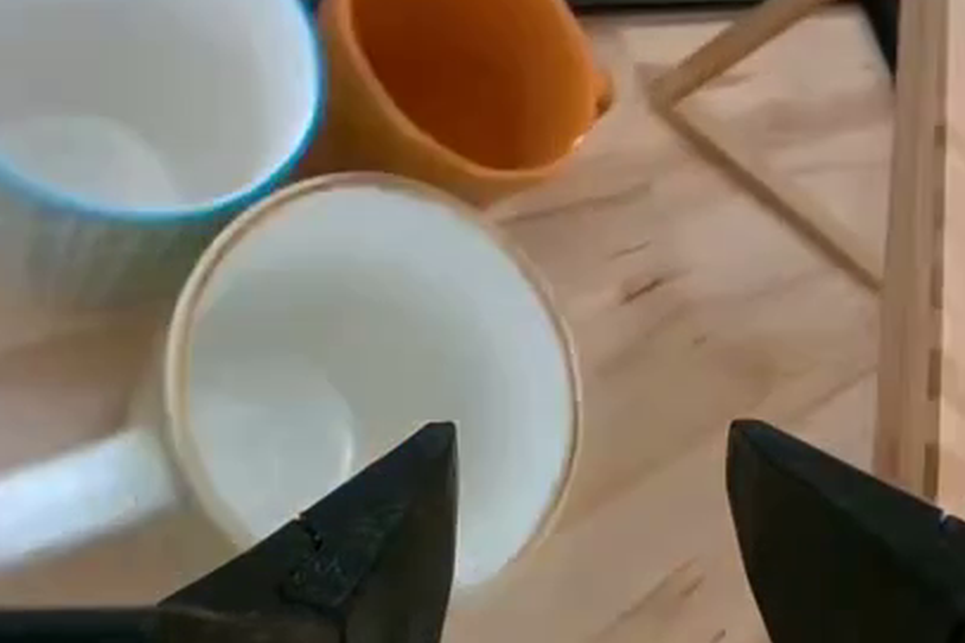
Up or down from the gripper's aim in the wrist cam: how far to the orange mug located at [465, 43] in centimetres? up by 5.5 cm
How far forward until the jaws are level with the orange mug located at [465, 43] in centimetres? roughly 18.5 cm
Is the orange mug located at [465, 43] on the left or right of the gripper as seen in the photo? left
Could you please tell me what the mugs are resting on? A wooden surface
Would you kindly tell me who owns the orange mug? The photo can't tell me that
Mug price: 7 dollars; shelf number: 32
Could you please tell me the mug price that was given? The given mug price is 7 dollars.
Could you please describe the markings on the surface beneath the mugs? It has a light wood grain with some darker streaks and small dark marks.
